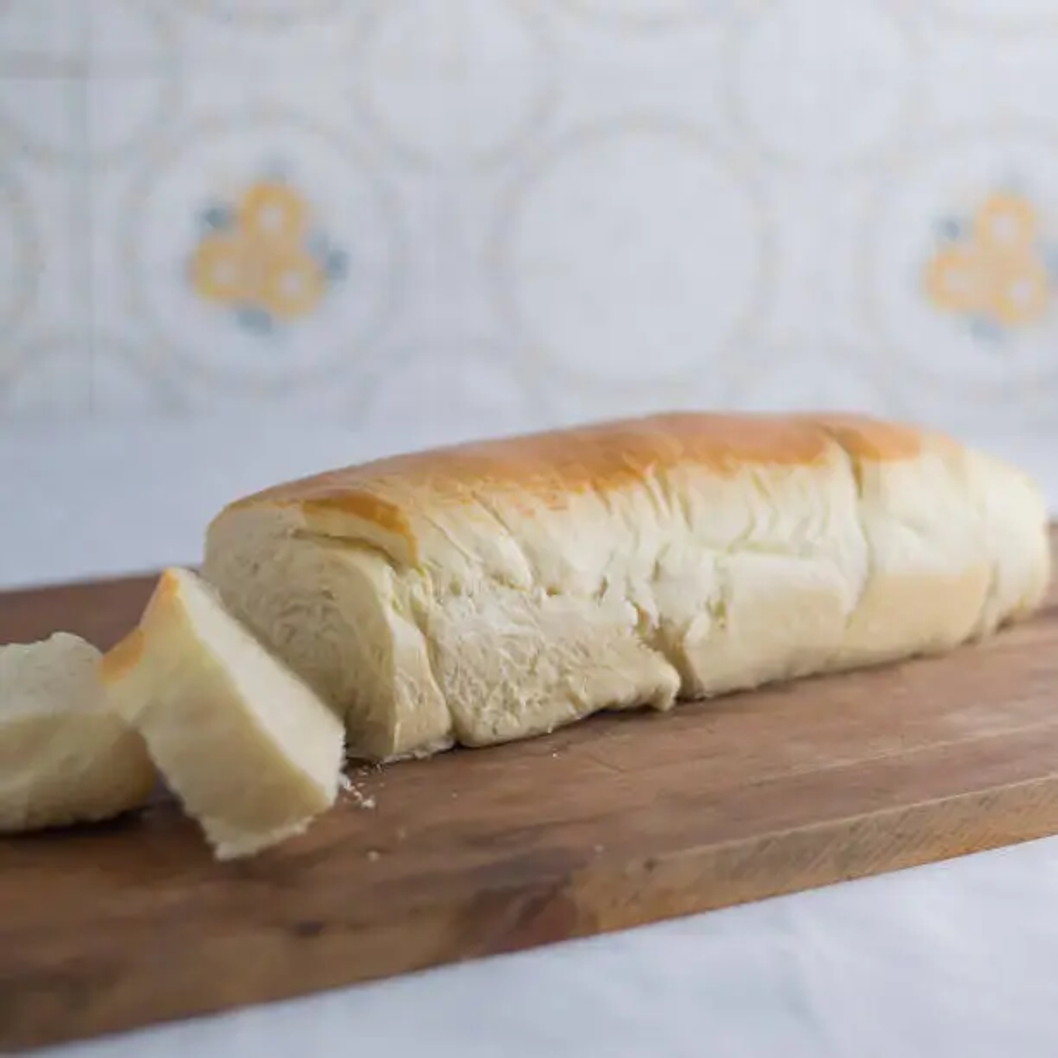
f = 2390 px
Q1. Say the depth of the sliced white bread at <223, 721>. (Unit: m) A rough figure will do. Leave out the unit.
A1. 0.66

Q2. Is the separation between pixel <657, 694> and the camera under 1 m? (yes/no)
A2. Yes.

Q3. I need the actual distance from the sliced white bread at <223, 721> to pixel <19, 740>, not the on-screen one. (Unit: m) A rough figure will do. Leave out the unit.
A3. 0.07

